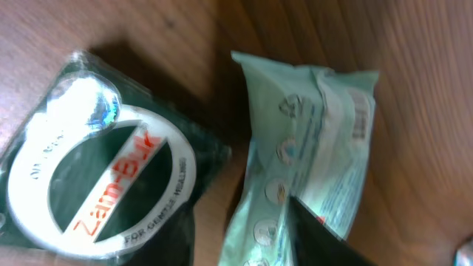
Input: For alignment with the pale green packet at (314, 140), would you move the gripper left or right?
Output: right
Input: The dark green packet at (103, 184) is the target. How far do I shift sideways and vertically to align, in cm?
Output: 4.2 centimetres to the left, 2.4 centimetres up
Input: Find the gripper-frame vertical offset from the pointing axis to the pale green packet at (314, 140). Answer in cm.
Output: 2.9 centimetres up
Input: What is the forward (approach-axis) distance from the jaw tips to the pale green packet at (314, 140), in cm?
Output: 1.2 centimetres
